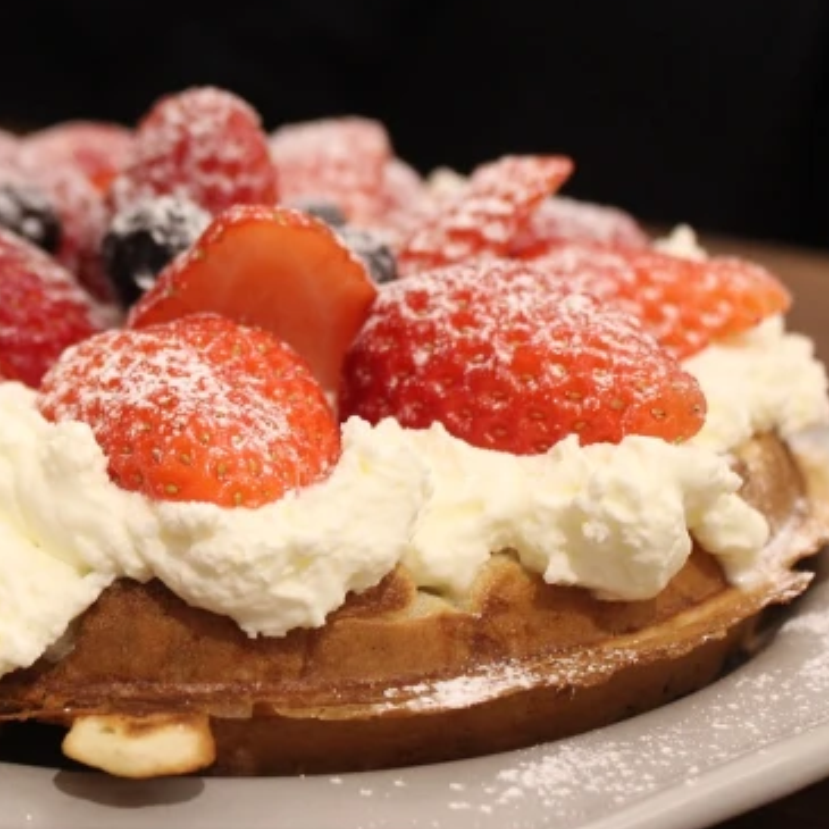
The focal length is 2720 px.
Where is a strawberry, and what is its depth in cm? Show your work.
Position in the image: (516, 364)
Edge pixels: (357, 337), (698, 391)
Span in pixels = √((698 − 357)² + (391 − 337)²) = 345 px
Physical span ≈ 4.3 cm
Distance from the camera = focal length × physical span ÷ span in pixels = 2720 × 4.3 ÷ 345 = 33.9 cm
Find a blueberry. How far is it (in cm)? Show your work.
Position in the image: (148, 241)
Edge pixels: (110, 280), (189, 201)
Span in pixels = √((189 − 110)² + (280 − 201)²) = 112 px
Physical span ≈ 1.6 cm
Distance from the camera = focal length × physical span ÷ span in pixels = 2720 × 1.6 ÷ 112 = 38.9 cm
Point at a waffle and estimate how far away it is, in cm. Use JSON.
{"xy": [294, 680], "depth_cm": 31.7}
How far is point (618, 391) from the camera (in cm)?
33.3
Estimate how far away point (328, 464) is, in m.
0.327
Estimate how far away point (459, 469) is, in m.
0.330
